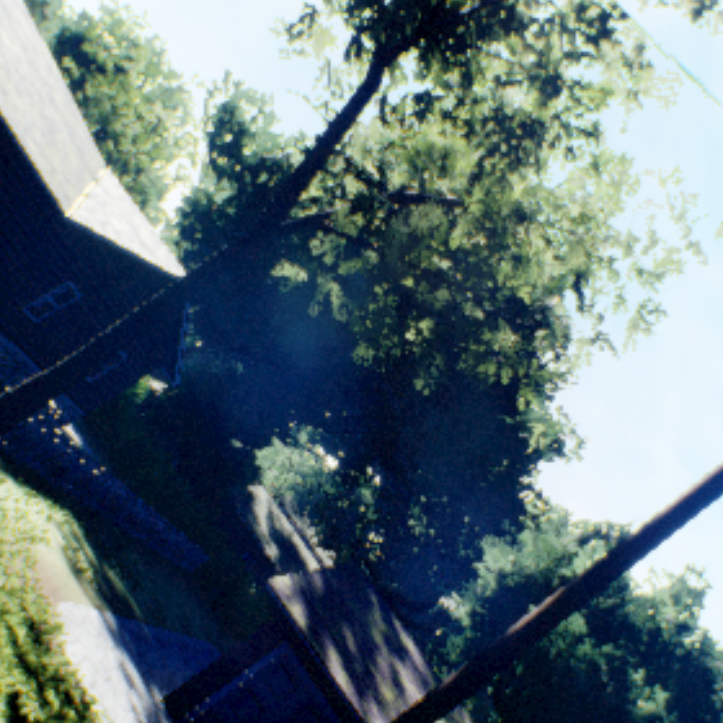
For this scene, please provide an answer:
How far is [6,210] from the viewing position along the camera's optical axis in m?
23.1

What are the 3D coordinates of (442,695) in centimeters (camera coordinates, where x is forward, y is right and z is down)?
(622, 63, 260)

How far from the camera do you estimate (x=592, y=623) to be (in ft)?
174

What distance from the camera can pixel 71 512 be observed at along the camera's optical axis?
2231cm

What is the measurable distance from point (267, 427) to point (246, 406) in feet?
5.25

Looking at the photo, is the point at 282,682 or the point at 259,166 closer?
the point at 282,682

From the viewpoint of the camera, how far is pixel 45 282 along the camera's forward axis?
2407 centimetres

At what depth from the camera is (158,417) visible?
4497cm

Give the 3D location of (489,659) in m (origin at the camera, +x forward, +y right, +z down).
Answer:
(6.32, 1.01, 2.35)

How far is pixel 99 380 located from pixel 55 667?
18056mm

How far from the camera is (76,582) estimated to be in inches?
721

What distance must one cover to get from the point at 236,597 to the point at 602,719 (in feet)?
79.0

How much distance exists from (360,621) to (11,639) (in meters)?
10.4

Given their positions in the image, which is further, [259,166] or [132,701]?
[259,166]

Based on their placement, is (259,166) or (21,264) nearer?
(21,264)

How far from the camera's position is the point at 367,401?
1863 inches

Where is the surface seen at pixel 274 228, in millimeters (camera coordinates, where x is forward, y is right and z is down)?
(16797, -1715, -2612)

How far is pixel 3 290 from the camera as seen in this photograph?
23.2m

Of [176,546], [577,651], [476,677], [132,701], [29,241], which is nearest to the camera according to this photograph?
[476,677]

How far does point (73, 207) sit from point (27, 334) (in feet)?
16.3

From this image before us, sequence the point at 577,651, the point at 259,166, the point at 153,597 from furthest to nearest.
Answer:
the point at 577,651 → the point at 259,166 → the point at 153,597

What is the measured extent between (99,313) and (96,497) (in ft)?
19.4

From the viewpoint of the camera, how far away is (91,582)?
19.6 meters
